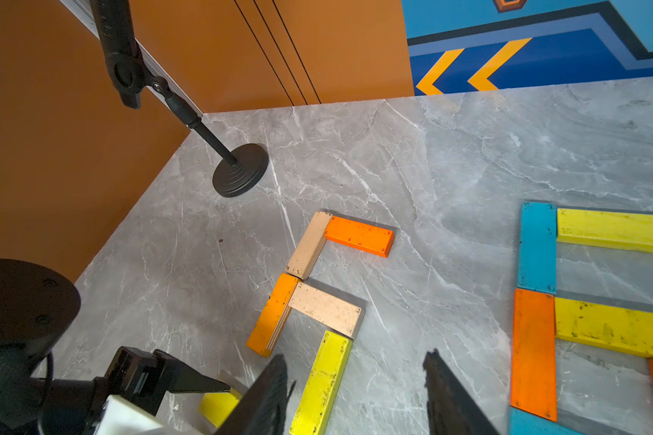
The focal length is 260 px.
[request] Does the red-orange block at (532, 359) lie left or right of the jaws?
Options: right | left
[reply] right
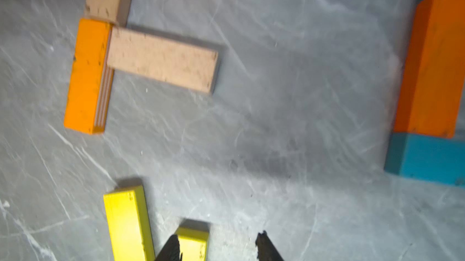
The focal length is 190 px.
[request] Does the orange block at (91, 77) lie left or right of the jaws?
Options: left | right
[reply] left
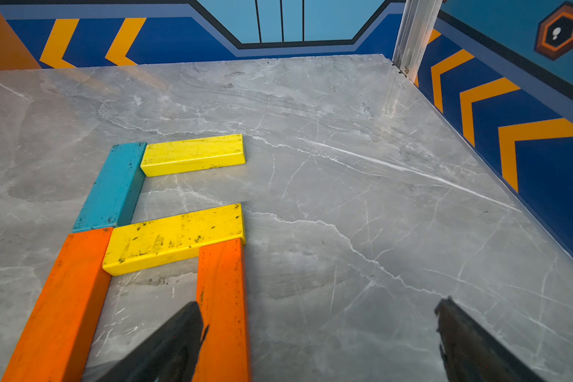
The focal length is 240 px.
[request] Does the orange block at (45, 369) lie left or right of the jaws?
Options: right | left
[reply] left
